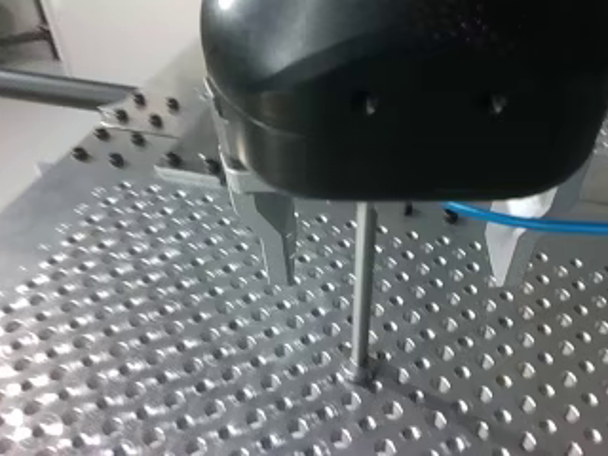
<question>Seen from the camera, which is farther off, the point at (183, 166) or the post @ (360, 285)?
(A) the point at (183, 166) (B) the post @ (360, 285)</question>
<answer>A</answer>
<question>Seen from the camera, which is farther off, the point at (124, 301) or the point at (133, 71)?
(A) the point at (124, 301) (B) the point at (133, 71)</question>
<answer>B</answer>
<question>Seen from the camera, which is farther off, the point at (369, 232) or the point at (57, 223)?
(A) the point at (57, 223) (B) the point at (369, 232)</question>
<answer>A</answer>
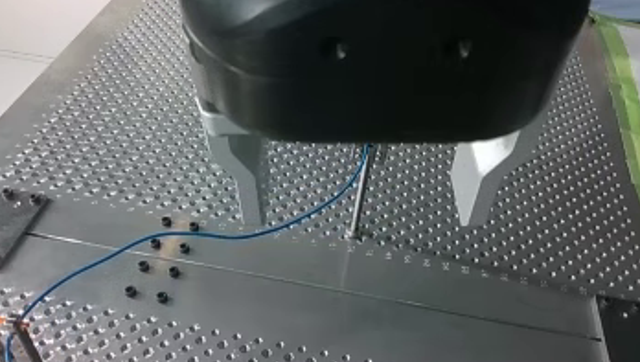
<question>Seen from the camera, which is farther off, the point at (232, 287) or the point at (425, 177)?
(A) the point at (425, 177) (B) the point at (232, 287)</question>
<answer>A</answer>
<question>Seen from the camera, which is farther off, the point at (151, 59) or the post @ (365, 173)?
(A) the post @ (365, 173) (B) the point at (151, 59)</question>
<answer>B</answer>
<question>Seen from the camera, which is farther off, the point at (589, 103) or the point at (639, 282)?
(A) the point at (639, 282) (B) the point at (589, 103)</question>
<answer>B</answer>
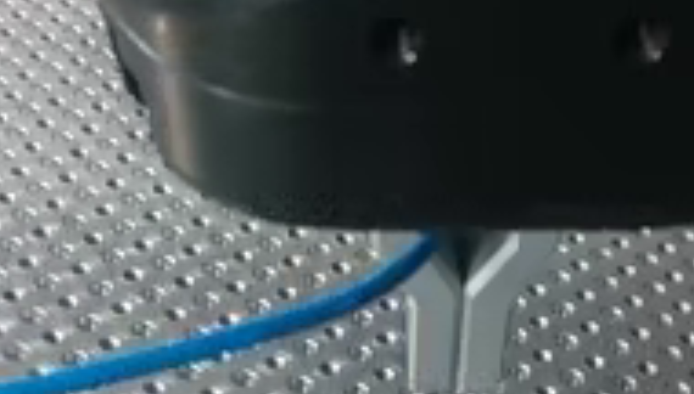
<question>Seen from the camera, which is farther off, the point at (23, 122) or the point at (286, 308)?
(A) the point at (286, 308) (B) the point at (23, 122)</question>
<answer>B</answer>
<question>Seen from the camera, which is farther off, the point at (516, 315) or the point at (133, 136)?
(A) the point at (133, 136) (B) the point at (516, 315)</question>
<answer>A</answer>
